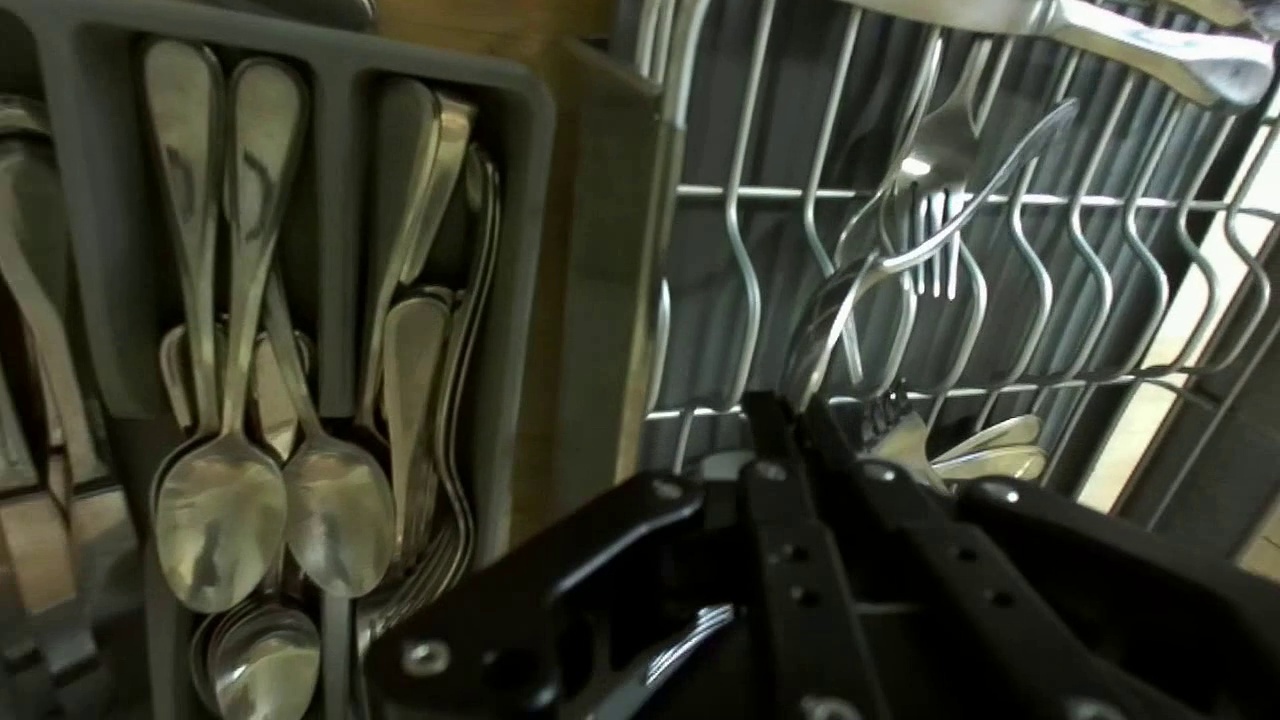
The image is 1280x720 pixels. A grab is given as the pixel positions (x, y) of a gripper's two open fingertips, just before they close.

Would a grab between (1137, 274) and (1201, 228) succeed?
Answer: No

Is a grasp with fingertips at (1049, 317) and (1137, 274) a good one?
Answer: Yes

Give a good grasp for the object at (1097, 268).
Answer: [[1065, 298], [1118, 264]]

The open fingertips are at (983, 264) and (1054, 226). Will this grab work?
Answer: Yes

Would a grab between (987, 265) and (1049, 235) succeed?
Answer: Yes

